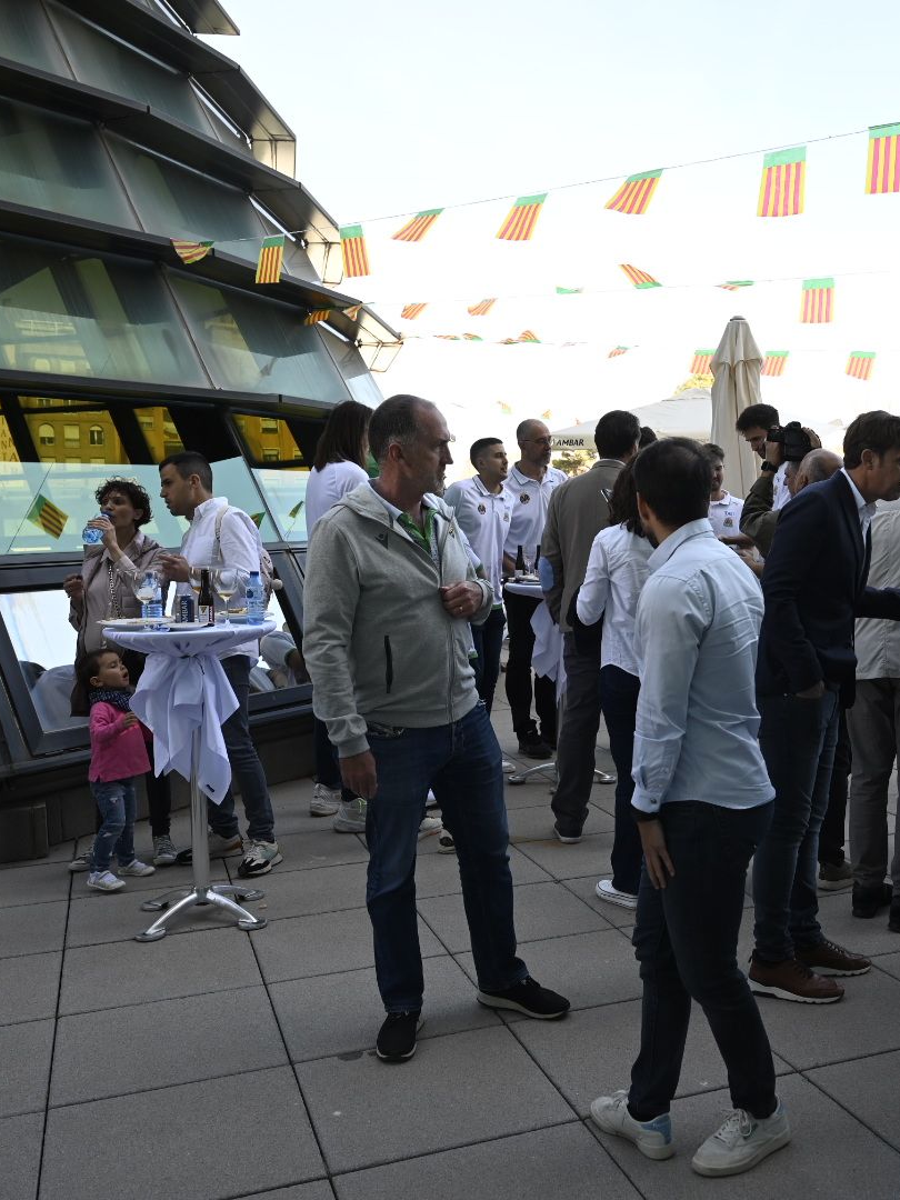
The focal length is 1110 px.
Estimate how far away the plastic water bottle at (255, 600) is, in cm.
574.2
